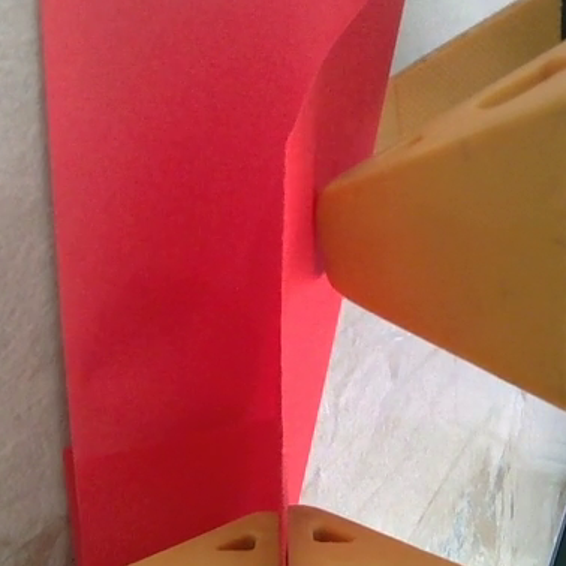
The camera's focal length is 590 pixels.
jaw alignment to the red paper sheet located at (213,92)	Left by 1.3 centimeters; up by 6.2 centimeters
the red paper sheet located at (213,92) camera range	10.7 centimeters
